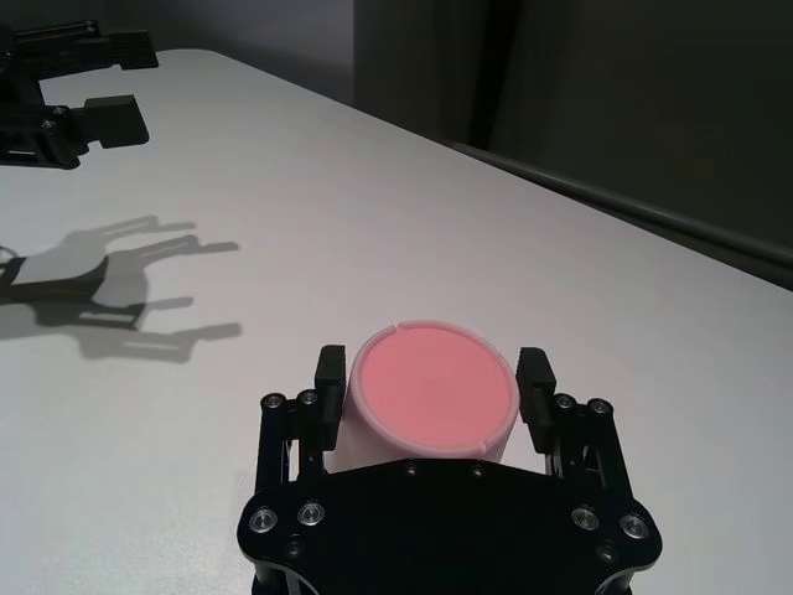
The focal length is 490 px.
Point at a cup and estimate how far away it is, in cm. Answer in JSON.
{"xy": [434, 397], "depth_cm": 14.8}
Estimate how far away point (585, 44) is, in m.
0.745
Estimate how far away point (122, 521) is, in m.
0.197
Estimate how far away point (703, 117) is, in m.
0.712
